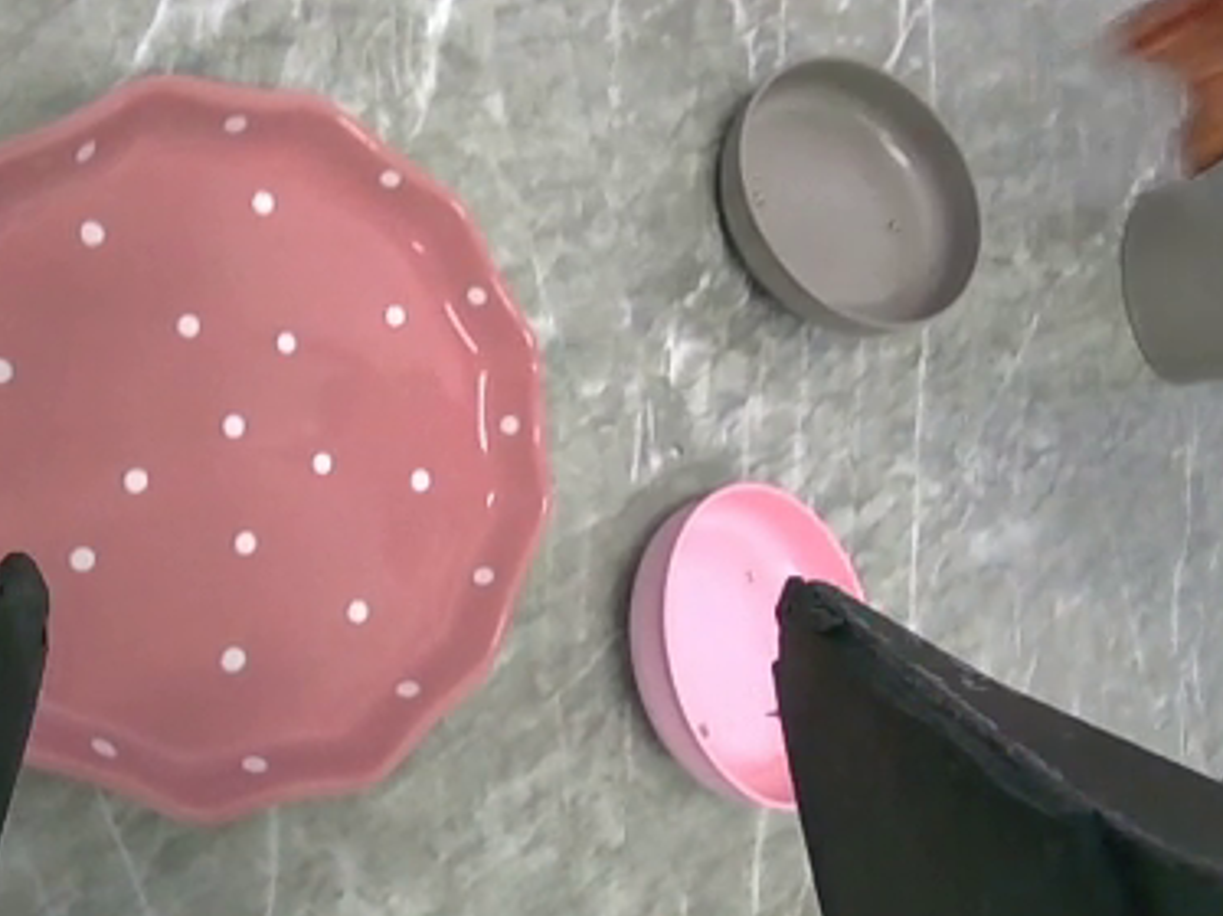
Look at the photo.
The grey container at (842, 181) is roughly 11.2 centimeters across.
Of the grey container at (842, 181) and the pink plate at (204, 358), the camera is farther from the grey container.
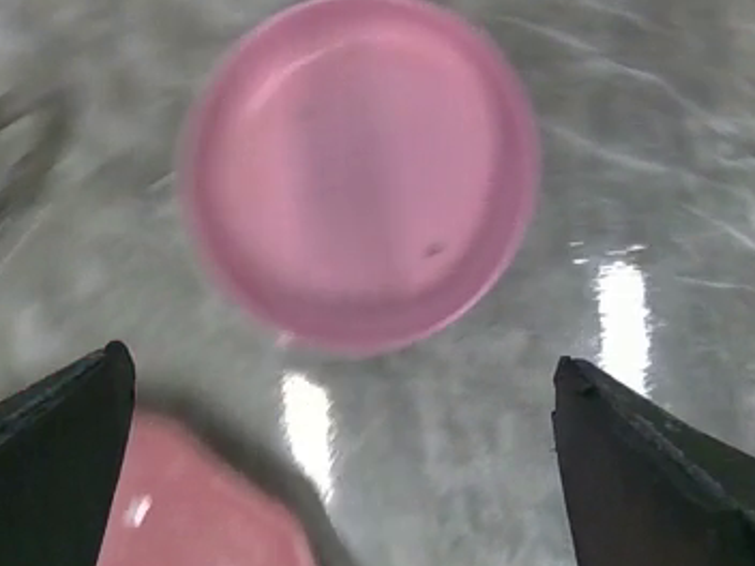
The pink bowl at (361, 146) is roughly 11.1 centimeters across.
